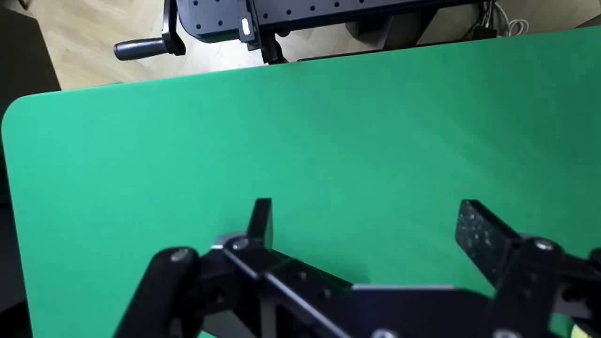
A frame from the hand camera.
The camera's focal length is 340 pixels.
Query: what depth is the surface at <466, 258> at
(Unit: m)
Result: The depth is 0.431 meters.
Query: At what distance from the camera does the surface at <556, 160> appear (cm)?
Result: 40.3 centimeters, roughly.
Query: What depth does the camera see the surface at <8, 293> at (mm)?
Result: 941 millimeters or so.
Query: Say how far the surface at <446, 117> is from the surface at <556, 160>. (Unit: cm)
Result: That's roughly 13.4 centimeters.
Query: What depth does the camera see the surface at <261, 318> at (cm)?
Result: I'd estimate 10.0 centimeters.
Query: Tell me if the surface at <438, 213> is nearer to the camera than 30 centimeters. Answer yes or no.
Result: no
